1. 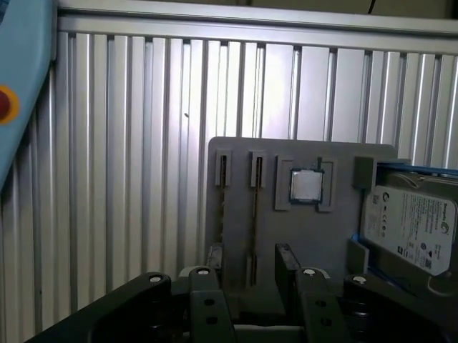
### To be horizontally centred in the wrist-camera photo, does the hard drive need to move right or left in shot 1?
Left

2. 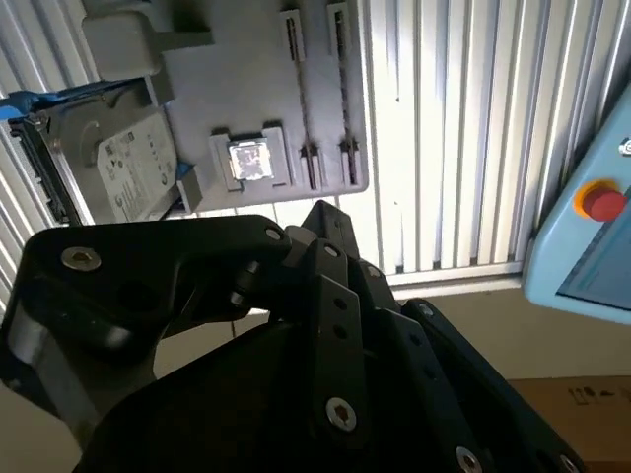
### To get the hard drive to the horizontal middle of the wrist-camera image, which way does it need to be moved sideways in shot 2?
Right

